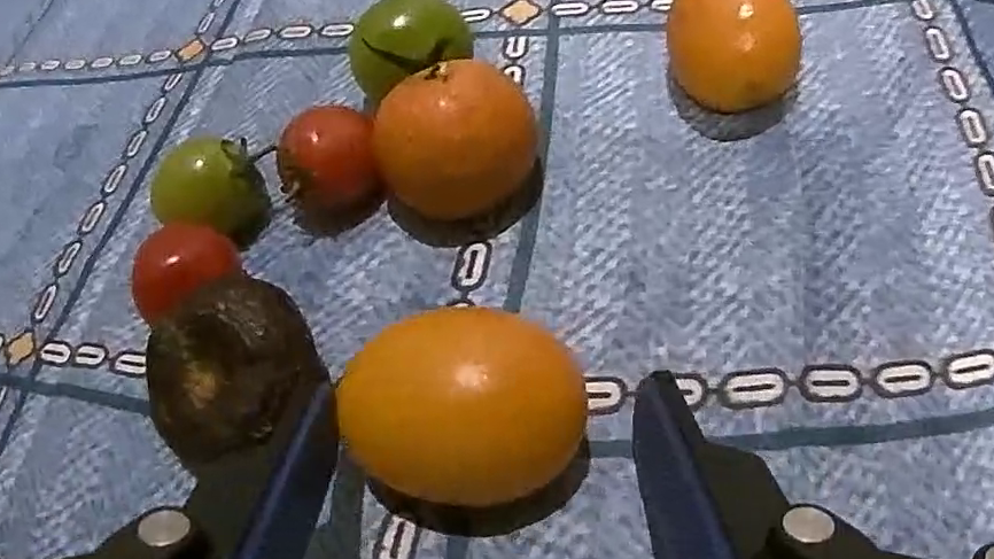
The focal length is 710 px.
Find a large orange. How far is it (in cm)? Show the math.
Position in the image: (457, 132)
Edge pixels: (380, 170), (531, 110)
Apparent span = √((531 − 380)² + (170 − 110)²) = 162 px
Actual span ≈ 3.7 cm
Depth = focal length × actual span / apparent span = 710 × 3.7 / 162 = 16.2 cm
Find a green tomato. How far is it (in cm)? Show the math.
Position in the image: (406, 33)
Edge pixels: (349, 64), (458, 12)
Apparent span = √((458 − 349)² + (64 − 12)²) = 121 px
Actual span ≈ 3.2 cm
Depth = focal length × actual span / apparent span = 710 × 3.2 / 121 = 18.8 cm
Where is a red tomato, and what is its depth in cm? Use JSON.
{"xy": [177, 256], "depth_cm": 14.8}
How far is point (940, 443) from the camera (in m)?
0.11
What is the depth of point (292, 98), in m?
0.21
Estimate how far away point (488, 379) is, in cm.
10.4
